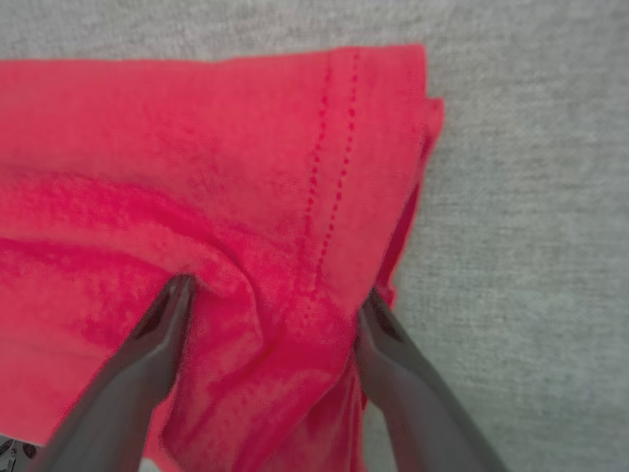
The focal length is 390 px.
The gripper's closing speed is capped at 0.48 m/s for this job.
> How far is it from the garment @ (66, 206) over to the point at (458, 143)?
95 millimetres
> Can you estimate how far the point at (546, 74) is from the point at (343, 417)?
87 millimetres
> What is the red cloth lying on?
a grey surface
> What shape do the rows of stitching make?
They form two roughly parallel, slightly curved lines.
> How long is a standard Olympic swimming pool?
50 metres
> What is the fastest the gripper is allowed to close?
0.48 m/s
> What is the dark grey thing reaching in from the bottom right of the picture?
a gripper finger
